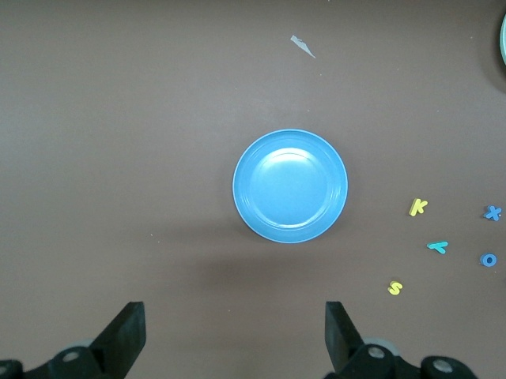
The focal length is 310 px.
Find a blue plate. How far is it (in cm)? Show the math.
Position in the image: (290, 179)
Edges: (232, 186), (347, 186)
Size in the image = 347 - 232 = 115 px
Actual size ≈ 19.8 cm
Distance from the camera = focal length · actual size / size in the image = 310 · 19.8 / 115 = 53.4 cm
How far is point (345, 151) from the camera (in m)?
0.547
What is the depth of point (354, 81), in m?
0.536
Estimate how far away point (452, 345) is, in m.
0.584
